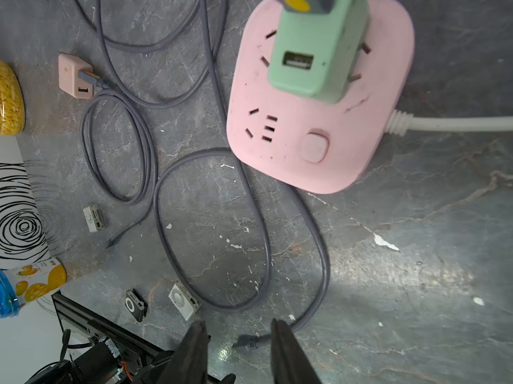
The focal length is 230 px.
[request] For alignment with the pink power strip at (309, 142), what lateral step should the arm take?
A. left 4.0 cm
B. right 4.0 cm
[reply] B. right 4.0 cm
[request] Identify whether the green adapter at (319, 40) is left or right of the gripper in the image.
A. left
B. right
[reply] B. right
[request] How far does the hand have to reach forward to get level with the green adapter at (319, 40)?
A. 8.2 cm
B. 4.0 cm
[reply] B. 4.0 cm
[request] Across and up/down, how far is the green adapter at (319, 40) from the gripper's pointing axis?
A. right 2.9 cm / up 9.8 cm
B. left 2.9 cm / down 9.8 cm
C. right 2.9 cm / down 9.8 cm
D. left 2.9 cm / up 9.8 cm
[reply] A. right 2.9 cm / up 9.8 cm
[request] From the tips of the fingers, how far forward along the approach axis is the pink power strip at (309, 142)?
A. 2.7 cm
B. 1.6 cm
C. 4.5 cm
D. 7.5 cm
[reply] D. 7.5 cm
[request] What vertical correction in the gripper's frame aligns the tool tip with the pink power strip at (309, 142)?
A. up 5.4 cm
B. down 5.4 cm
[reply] A. up 5.4 cm
